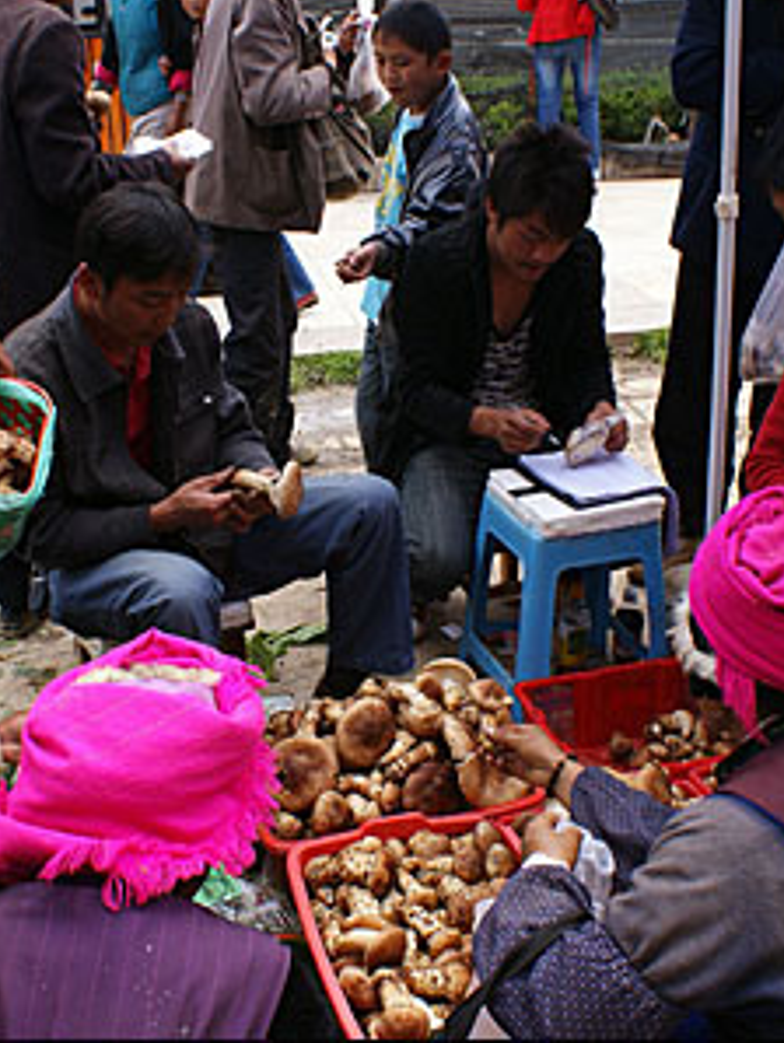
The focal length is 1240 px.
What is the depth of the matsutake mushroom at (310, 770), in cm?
284.2
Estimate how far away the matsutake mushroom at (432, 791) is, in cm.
282.6
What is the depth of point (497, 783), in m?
2.794
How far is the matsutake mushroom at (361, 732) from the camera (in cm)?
289.3
